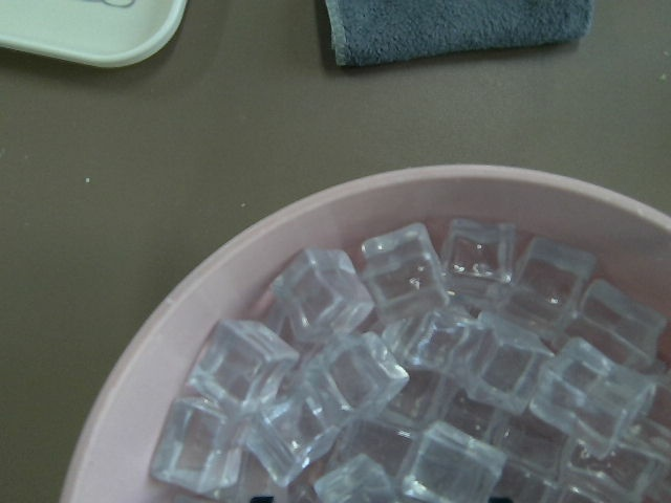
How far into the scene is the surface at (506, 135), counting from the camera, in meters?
0.229 meters or so.
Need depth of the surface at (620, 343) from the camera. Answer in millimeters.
It's 149 millimeters away.
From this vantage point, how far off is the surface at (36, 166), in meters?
About 0.232 meters.
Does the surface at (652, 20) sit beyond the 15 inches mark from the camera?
no
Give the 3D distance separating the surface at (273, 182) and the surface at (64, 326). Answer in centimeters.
roughly 11.5 centimeters
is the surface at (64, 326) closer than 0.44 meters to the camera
yes
